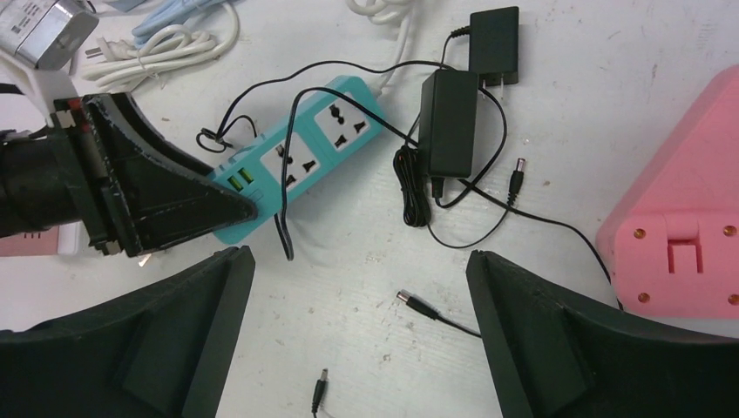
Between pixel (403, 105) and the black adapter plug at pixel (449, 122), the one that comes first in depth is the black adapter plug at pixel (449, 122).
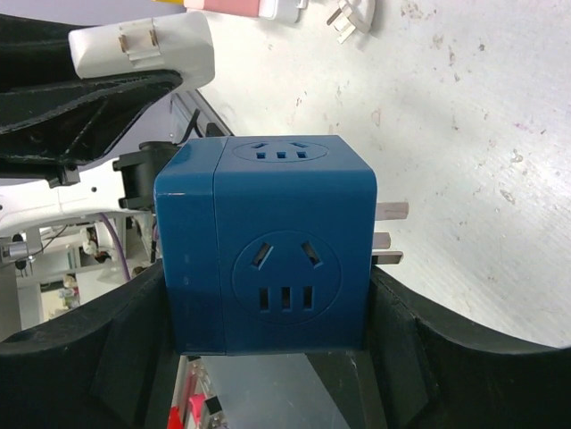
Between pixel (70, 290) and the blue cube socket at pixel (276, 223), the one that comes first in depth is the blue cube socket at pixel (276, 223).
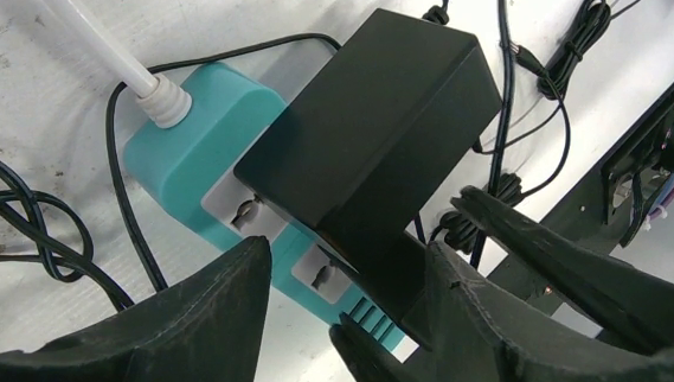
Between pixel (224, 38) and the large black adapter at pixel (374, 125), the one that comes first in depth is the large black adapter at pixel (374, 125).
